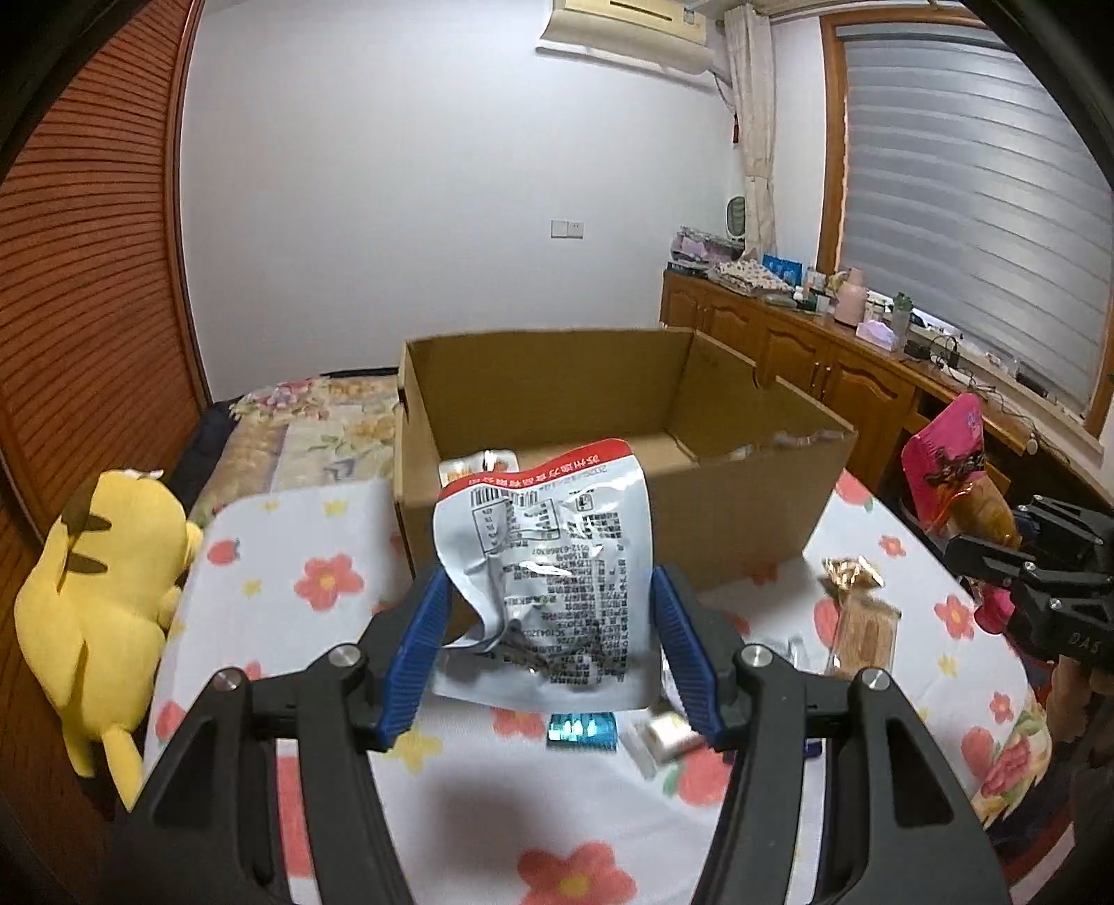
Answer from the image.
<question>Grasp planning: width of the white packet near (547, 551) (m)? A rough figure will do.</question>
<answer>0.05 metres</answer>
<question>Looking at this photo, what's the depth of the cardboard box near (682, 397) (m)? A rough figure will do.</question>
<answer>0.46 metres</answer>
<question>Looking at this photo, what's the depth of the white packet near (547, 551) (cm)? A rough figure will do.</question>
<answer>11 centimetres</answer>
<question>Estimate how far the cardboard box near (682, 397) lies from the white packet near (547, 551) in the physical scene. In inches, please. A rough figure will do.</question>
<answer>15 inches</answer>
